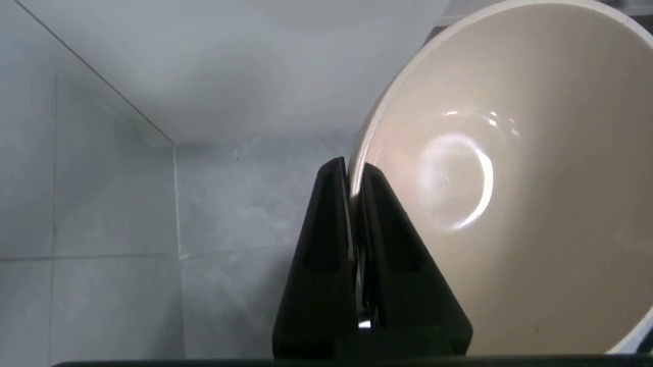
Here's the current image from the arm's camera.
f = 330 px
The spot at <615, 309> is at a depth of 15 centimetres.
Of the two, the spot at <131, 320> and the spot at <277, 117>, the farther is the spot at <277, 117>.
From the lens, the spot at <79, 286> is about 36 centimetres away.
